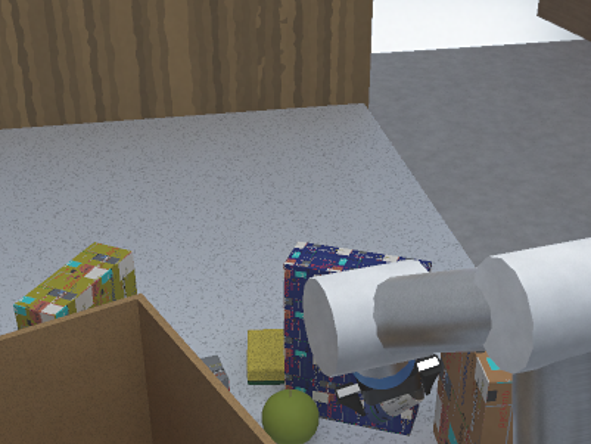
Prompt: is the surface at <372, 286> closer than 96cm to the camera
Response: yes

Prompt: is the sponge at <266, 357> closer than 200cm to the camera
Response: yes

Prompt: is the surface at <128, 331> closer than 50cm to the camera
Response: no

